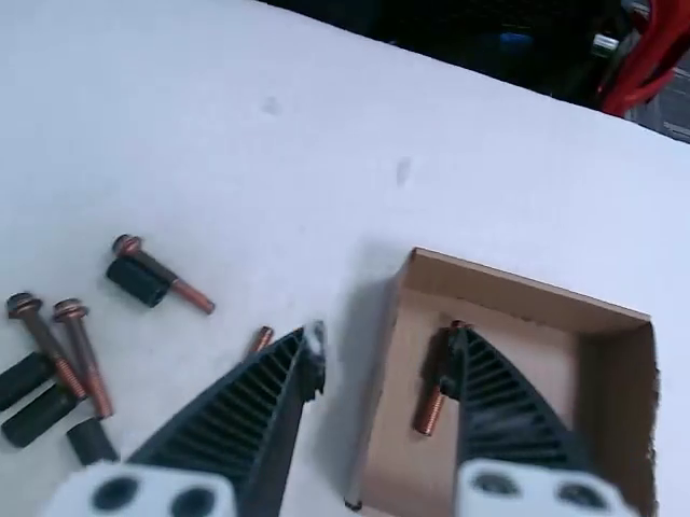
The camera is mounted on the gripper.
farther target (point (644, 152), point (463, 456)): point (644, 152)
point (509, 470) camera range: 3.0 inches
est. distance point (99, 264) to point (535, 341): 11.4 inches
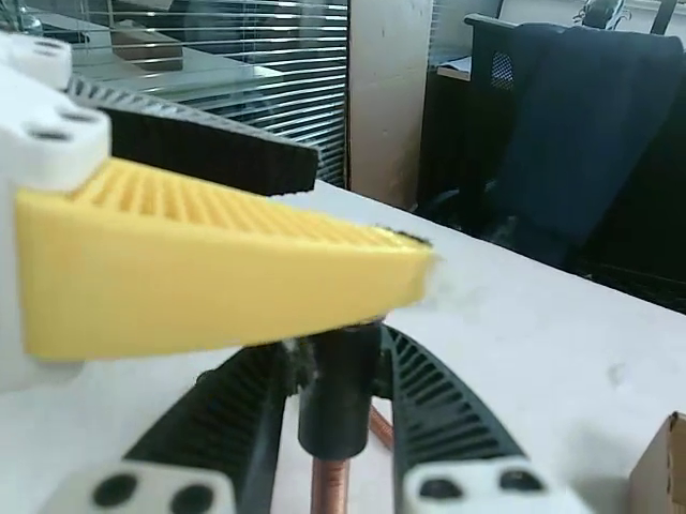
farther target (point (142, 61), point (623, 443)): point (142, 61)
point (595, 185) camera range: 18.3 inches
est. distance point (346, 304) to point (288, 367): 1.6 inches
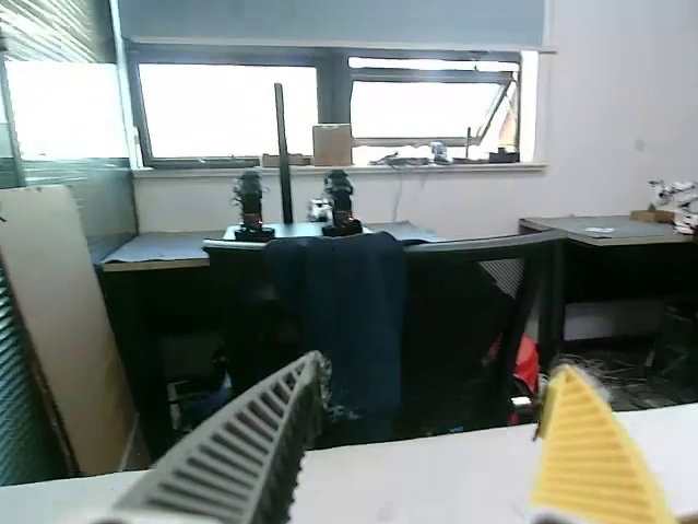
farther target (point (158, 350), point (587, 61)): point (587, 61)
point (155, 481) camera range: 3.1 inches
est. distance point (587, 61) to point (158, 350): 95.6 inches
